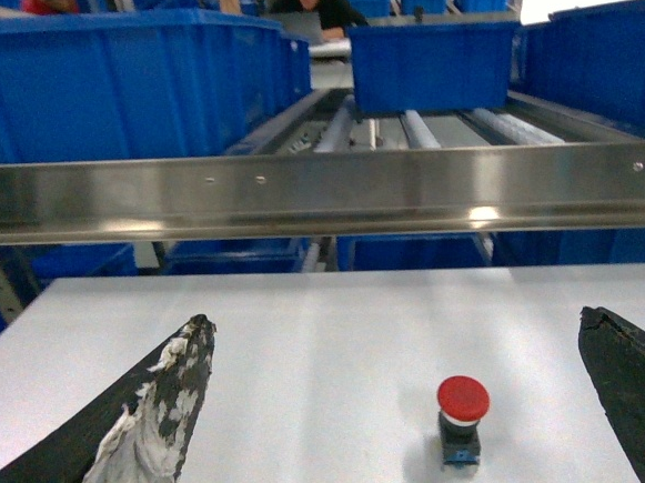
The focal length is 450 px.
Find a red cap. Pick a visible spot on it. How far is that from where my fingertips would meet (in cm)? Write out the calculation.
Where the fingertips would meet: pixel (404, 324), depth ≈ 10.0 cm
Red cap: pixel (464, 399), depth ≈ 32.7 cm
Forward = object depth - fingertip depth = 32.7 - 10.0 = 22.7 cm
Right of the fingertips ≈ 6.4 cm
Down from the fingertips ≈ 10.7 cm
Total distance = √(forward² + right² + down²) = √(22.7² + 6.4² + 10.7²) = 25.9 cm
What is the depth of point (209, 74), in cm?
49.5
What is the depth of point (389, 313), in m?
0.52
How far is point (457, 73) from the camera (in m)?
0.93
